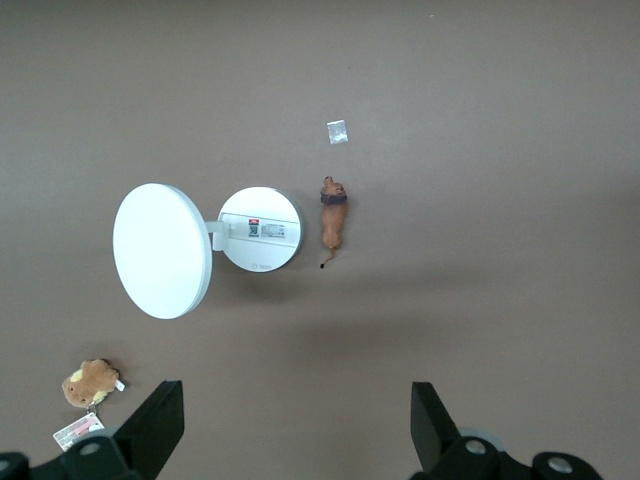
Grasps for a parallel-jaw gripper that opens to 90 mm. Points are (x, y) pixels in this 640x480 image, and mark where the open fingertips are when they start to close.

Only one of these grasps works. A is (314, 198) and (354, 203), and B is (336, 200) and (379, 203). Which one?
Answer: A

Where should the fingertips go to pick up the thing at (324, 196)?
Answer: [[313, 212], [354, 214]]

